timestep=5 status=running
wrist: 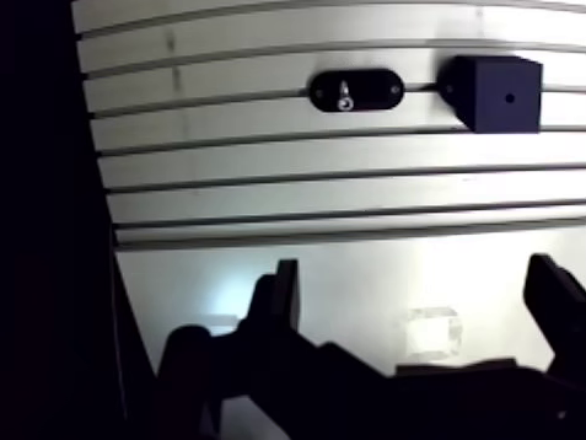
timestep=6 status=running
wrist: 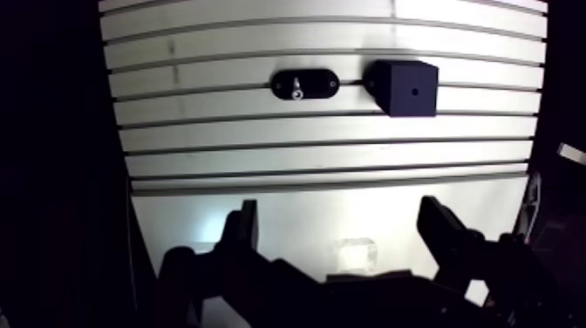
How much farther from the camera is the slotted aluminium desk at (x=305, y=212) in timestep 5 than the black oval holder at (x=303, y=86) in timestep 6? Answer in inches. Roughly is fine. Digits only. 3
